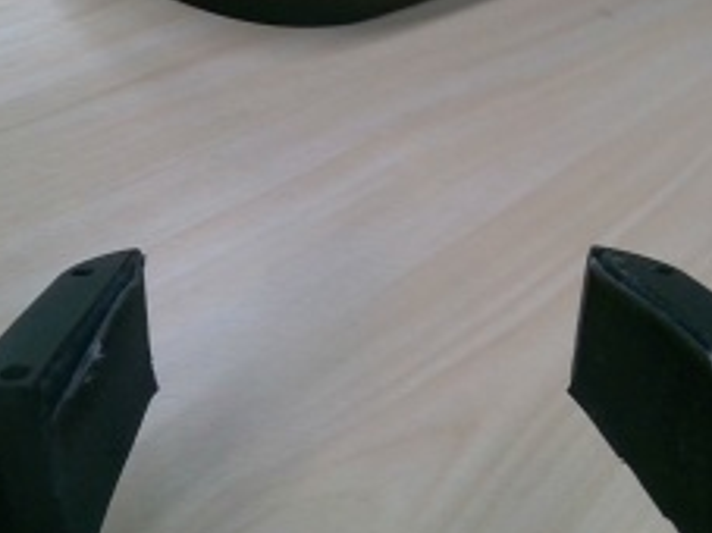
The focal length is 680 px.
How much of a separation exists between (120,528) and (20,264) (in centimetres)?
6.0

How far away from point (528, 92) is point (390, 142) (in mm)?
60

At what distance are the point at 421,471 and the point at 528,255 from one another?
7.1 cm

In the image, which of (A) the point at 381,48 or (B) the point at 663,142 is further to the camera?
(B) the point at 663,142

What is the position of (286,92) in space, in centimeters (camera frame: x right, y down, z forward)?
(-2.0, -5.0, 19.3)

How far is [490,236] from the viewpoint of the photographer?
0.19m

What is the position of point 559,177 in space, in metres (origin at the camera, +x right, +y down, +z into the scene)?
(0.062, -0.027, 0.213)

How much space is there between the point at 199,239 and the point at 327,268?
0.03 meters

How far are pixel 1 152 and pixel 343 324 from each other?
0.09 metres

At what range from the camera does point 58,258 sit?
14.7 centimetres

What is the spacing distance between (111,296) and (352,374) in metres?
0.08

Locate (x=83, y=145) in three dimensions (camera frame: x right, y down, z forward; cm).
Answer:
(-6.8, -3.0, 16.3)

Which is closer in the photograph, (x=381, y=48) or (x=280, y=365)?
(x=280, y=365)

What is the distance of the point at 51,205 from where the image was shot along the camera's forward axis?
153 mm

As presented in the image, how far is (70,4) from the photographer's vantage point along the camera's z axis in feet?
0.60

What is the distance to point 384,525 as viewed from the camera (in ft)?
0.48

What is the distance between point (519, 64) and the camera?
0.765 ft

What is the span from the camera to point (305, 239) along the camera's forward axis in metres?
0.17

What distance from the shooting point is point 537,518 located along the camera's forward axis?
15.8 centimetres

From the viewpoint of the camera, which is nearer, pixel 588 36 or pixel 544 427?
pixel 544 427

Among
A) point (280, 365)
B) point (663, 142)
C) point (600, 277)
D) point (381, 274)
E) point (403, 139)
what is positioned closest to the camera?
point (600, 277)

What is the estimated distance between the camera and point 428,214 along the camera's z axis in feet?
0.62

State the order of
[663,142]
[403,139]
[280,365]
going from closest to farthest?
[280,365], [403,139], [663,142]
